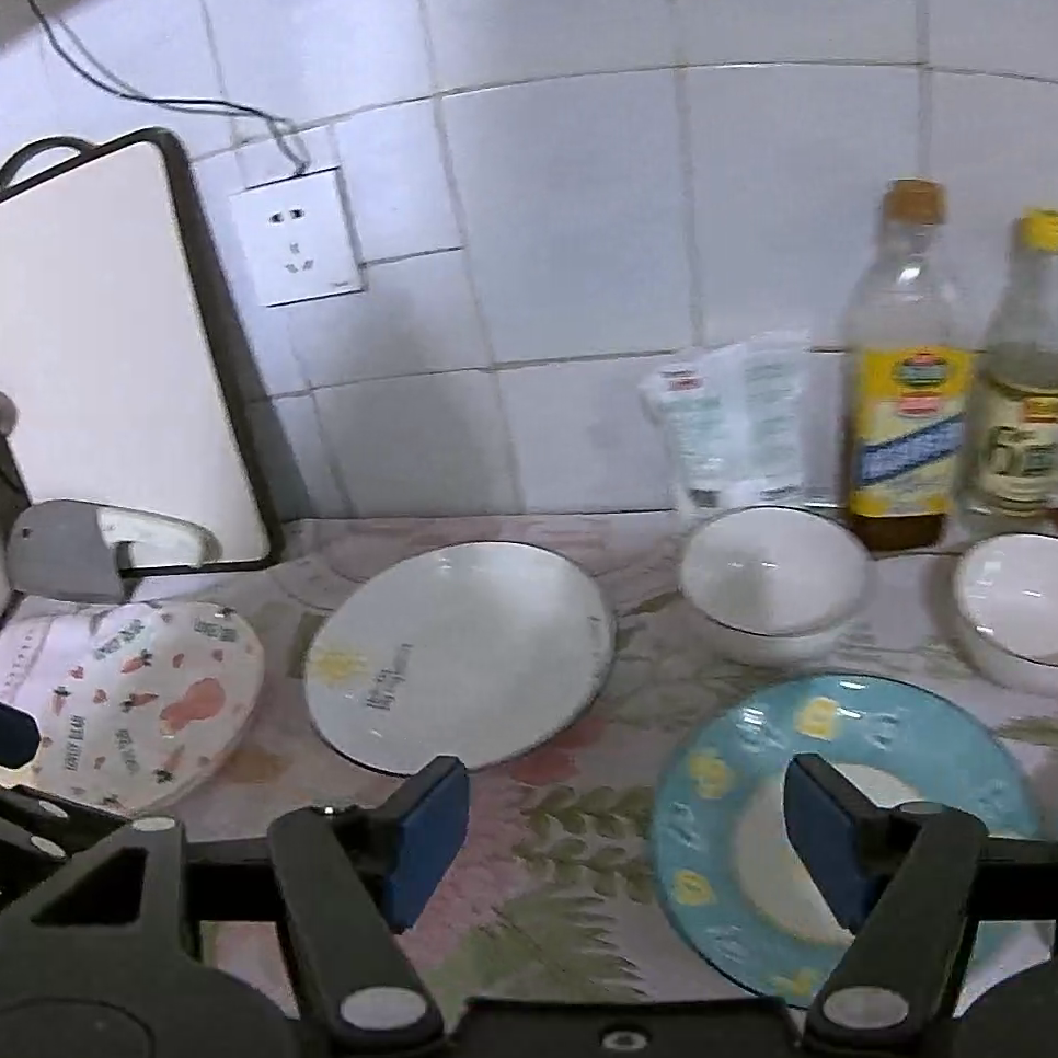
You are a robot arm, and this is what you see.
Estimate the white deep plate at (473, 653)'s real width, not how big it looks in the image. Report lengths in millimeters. 192
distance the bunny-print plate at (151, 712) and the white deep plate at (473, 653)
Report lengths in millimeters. 254
